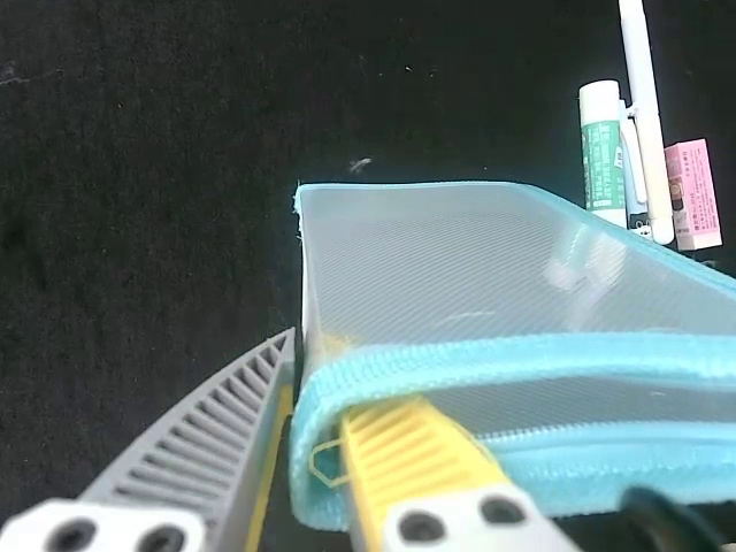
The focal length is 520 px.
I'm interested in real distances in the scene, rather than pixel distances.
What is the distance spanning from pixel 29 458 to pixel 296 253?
0.184 meters

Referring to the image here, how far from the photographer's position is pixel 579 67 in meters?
0.292

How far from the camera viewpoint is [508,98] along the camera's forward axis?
29.2cm

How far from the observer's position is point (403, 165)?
0.291 m

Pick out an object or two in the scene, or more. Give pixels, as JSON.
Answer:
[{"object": "pouch", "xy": [483, 277]}]

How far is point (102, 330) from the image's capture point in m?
0.286

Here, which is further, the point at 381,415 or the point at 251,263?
the point at 251,263

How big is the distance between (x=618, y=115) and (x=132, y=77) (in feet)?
0.809

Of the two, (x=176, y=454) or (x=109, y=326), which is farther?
(x=109, y=326)

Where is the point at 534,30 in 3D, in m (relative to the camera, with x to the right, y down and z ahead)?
(0.099, -0.131, 0.290)

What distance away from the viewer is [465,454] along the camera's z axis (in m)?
0.092

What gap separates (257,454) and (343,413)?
0.018 meters

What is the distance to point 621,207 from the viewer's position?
23.7cm

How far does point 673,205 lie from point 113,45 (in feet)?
0.977

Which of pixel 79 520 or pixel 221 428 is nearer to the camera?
pixel 79 520

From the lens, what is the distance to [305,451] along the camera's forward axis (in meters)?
0.108

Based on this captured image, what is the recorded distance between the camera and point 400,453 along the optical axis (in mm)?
96

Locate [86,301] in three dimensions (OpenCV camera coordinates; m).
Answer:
(-0.146, 0.019, 0.286)
